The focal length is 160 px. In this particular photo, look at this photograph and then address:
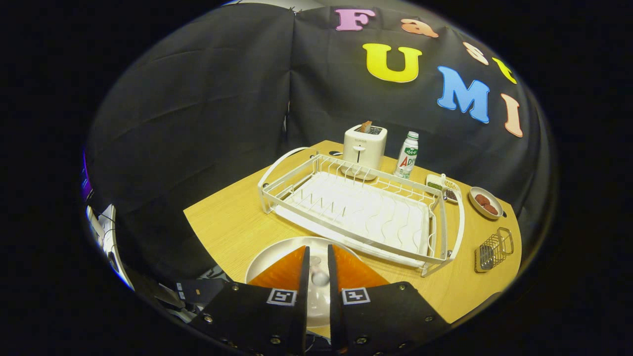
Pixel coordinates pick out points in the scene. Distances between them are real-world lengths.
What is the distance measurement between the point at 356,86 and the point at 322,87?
0.679 ft

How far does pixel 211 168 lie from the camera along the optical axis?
0.703 metres

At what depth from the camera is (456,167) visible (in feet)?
2.208

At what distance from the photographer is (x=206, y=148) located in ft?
2.100

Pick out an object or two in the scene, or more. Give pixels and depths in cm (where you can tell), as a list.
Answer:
- white toaster [364, 148]: 45.9 cm
- white plate [277, 257]
- wooden table [228, 222]: 35.6 cm
- dish rack [356, 207]: 40.7 cm
- small wire basket [493, 250]
- bottle [407, 155]: 46.8 cm

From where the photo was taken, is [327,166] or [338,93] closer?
[327,166]

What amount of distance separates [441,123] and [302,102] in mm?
833

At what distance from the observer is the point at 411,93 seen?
61.4 centimetres

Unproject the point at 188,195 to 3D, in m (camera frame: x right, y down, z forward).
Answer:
(-0.683, 0.061, 0.628)

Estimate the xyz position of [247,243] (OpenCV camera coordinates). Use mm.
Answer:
(-158, 145, 304)

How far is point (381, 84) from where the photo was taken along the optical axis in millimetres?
660

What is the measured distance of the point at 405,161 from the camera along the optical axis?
0.481m

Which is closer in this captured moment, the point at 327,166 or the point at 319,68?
the point at 327,166

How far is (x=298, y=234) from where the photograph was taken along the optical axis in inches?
13.19

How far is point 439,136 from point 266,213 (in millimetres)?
896

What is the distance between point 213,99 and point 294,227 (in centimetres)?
76.1

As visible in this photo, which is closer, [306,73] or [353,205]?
[353,205]

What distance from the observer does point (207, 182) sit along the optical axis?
2.337 ft
